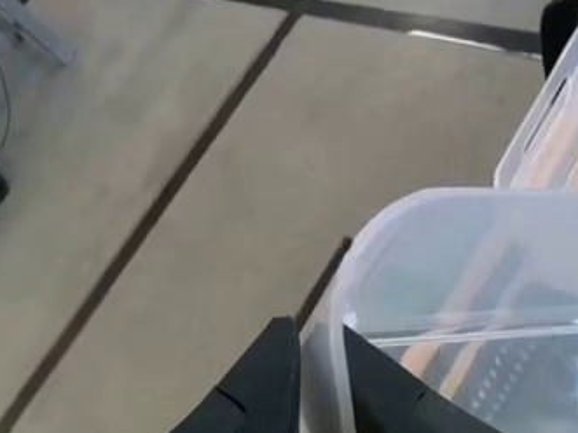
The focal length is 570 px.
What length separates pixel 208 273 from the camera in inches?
66.72

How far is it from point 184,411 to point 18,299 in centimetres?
94.9

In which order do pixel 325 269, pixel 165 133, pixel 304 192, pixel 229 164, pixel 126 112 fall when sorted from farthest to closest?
pixel 126 112
pixel 165 133
pixel 229 164
pixel 304 192
pixel 325 269

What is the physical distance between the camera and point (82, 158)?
7.494 ft

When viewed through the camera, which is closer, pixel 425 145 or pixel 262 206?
pixel 425 145

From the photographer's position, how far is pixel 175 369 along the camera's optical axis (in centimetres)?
157.7

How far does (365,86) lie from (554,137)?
57.22 inches

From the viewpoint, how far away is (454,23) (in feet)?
5.657

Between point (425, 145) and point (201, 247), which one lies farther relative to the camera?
point (201, 247)

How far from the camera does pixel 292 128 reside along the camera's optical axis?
1.823 m

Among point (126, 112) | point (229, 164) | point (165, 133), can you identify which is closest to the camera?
point (229, 164)

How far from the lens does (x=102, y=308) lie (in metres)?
1.826

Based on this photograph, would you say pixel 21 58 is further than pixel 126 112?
Yes

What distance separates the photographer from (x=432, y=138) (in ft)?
5.131

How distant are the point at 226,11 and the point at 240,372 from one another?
238.7 cm

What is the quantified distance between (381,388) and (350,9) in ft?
6.668

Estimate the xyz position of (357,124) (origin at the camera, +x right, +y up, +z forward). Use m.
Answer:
(0.197, 0.269, 1.708)

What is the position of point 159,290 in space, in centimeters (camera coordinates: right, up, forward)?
(-40.9, -23.4, 175.0)

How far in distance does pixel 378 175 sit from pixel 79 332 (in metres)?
1.092

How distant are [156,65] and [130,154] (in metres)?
0.442

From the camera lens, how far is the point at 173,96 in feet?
7.187

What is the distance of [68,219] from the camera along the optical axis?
2139mm

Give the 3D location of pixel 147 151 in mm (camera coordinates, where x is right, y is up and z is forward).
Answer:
(-536, 245, 2113)
